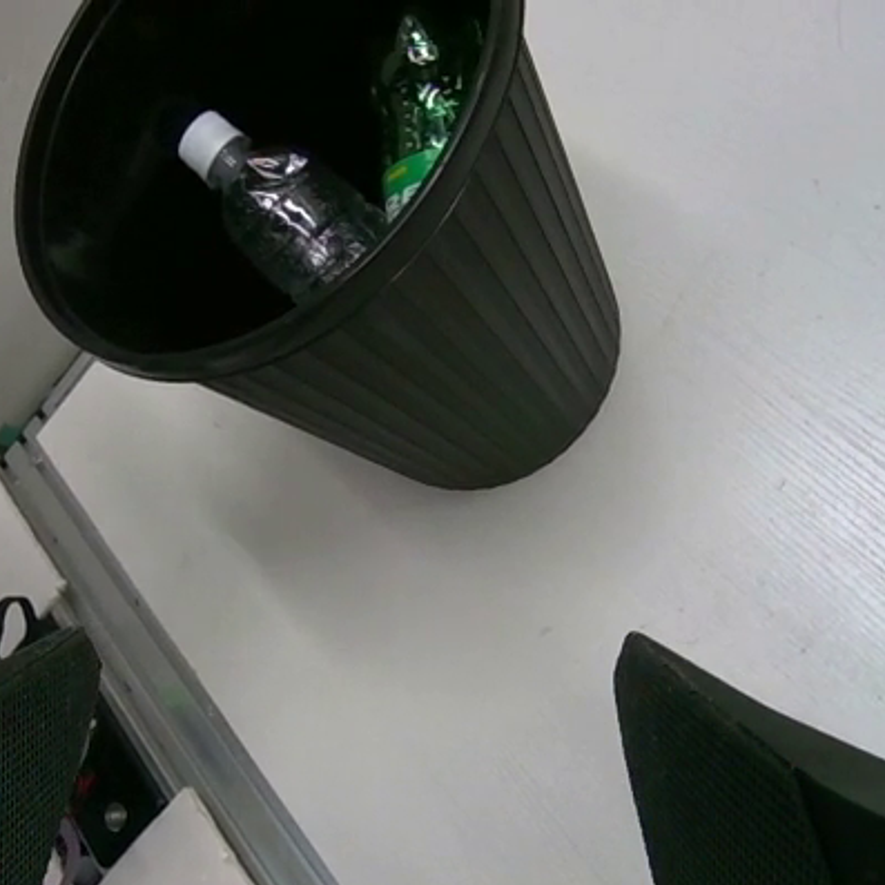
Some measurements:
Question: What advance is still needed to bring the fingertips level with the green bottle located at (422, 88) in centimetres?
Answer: Still 33.4 cm.

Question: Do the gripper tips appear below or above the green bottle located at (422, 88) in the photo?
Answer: The gripper tips appear below the green bottle located at (422, 88) in the photo.

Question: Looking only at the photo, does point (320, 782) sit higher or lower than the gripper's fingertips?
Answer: In the photo, point (320, 782) appears lower than the gripper's fingertips.

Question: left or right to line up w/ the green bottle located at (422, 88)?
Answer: Right!

